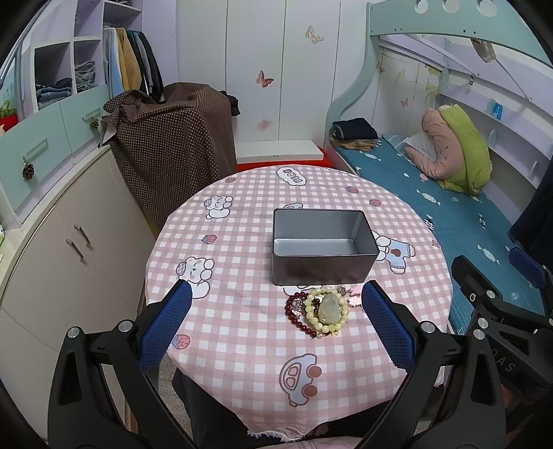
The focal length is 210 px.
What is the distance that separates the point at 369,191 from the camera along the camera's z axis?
0.49 meters

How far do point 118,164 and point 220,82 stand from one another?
91.0cm

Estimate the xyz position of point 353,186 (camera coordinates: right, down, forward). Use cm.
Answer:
(19.4, -9.5, 50.6)

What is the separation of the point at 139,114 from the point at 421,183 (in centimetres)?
158.9

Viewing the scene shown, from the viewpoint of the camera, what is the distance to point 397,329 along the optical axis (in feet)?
0.23

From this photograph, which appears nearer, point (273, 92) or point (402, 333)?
point (402, 333)

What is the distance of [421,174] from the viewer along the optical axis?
3.912ft

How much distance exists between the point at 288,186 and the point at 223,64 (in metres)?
1.25

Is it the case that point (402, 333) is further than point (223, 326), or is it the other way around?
point (223, 326)

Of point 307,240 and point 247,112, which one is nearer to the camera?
point 307,240

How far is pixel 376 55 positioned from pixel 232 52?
42.71 inches

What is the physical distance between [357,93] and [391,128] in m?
0.48

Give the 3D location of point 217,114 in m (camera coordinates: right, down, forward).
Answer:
(-0.277, -0.516, 0.878)

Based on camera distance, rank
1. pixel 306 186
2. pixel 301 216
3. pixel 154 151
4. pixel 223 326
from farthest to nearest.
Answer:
pixel 154 151, pixel 306 186, pixel 301 216, pixel 223 326

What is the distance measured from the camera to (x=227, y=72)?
1.18 metres

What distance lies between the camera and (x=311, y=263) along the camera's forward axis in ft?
0.87

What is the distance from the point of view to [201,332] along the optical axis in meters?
0.24

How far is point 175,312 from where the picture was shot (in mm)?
89

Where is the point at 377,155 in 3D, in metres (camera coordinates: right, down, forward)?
(0.732, -0.498, 1.354)

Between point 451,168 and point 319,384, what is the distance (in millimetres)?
1460

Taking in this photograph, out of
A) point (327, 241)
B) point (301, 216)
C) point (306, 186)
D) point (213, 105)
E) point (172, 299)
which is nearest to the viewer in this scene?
point (172, 299)

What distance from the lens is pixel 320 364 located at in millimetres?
212

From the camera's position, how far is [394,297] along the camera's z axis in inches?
10.94
